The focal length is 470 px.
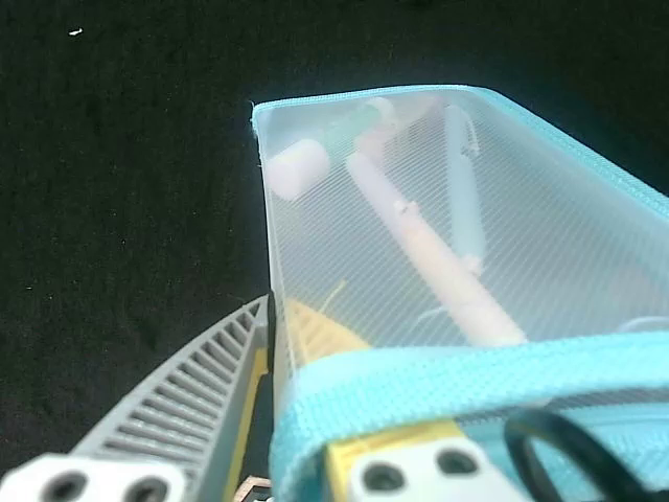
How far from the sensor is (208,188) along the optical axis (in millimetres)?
279

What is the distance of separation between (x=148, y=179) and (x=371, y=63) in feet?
0.481

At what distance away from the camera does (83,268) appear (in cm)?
28.0

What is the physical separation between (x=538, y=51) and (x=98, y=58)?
0.256 metres

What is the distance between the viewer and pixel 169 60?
27.8 cm

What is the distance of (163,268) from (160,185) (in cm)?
4.8

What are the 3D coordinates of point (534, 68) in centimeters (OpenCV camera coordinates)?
(12.2, -10.2, 27.6)

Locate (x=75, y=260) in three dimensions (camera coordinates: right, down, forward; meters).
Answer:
(-0.145, 0.009, 0.280)

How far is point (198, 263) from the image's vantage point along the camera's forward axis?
0.279m

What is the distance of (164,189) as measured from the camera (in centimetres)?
27.9

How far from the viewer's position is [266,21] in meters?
0.278

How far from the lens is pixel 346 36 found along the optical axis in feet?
0.912

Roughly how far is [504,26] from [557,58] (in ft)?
0.117

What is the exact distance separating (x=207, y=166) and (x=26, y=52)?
0.409 ft

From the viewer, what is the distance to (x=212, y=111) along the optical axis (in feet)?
0.914

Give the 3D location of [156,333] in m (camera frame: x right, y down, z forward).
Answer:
(-0.098, 0.052, 0.280)

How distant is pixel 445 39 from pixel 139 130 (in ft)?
0.610

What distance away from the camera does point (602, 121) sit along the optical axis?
0.276 m
